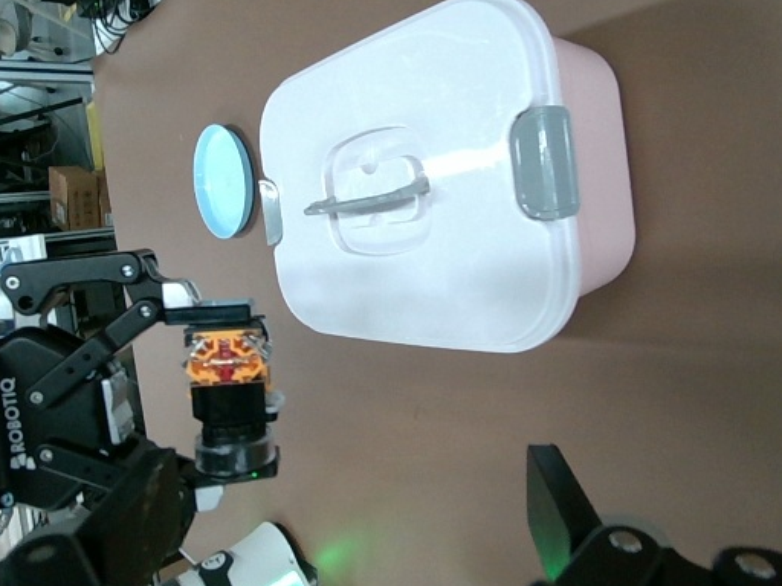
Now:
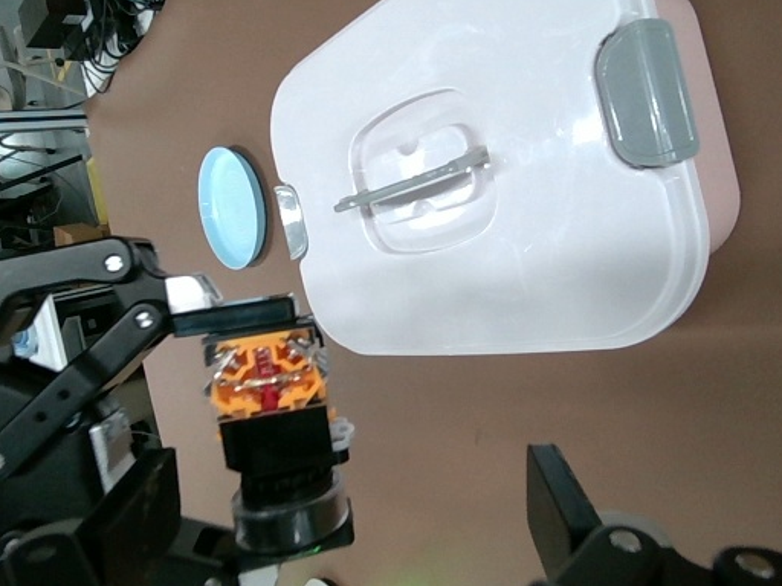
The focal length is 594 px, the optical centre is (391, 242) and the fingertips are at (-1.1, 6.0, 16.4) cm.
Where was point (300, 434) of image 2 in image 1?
[244, 399]
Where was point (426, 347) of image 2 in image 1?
[371, 333]
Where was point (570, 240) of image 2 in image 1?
[481, 265]
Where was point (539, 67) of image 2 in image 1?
[472, 126]
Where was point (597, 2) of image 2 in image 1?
[516, 84]
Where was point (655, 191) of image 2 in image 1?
[543, 238]
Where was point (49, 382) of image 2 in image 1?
[77, 347]
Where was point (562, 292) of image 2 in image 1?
[474, 304]
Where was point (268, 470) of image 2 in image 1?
[220, 421]
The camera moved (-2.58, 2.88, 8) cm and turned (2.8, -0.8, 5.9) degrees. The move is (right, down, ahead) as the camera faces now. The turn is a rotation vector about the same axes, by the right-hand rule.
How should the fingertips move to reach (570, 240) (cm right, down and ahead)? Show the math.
Match in image 1: (481, 265)
Lens distortion: small
Without the rotation = (481, 265) rotated by (-2.8, 0.8, -5.9) degrees = (493, 284)
Disparity in x = 493 - 570 = -77 px
Pixels from centre = 493 - 391 = 102 px
Depth = (focal length · move right - pixels from centre · move ahead) / disparity = (594 · (-2.58) - 102 · 8) / (-77) = (-1532.52 - 816) / (-77) = -2348.52 / (-77) = 30.5 cm
Right of the camera = (x - centre x) · depth / focal length = (570 - 391) · 30.5 / 594 = 9.2 cm
Down from the camera = (y - centre y) · depth / focal length = (240 - 242) · 30.5 / 594 = -0.1 cm
Offset = (right, down, depth) - fingertips = (9.2, -0.1, 30.5) - (-1.1, 6.0, 16.4) = (10.3, -6.1, 14.1) cm
Between the fingers? no
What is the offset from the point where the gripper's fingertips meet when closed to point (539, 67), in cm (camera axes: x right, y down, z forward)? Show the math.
Match in image 1: (472, 126)
Lens distortion: small
Without the rotation = (472, 126) rotated by (-2.8, 0.8, -5.9) degrees = (469, 148)
Disparity in y = 148 - 67 = 81 px
Pixels from centre = 148 - 242 = -94 px
Depth = (focal length · move down - pixels from centre · move ahead) / disparity = (594 · 2.88 - (-94) · 8) / 81 = (1710.72 - (-752)) / 81 = 2462.72 / 81 = 30.4 cm
Right of the camera = (x - centre x) · depth / focal length = (539 - 391) · 30.4 / 594 = 7.6 cm
Down from the camera = (y - centre y) · depth / focal length = (67 - 242) · 30.4 / 594 = -9.0 cm
Offset = (right, down, depth) - fingertips = (7.6, -9.0, 30.4) - (-1.1, 6.0, 16.4) = (8.7, -15.0, 14.0) cm
Between the fingers? no
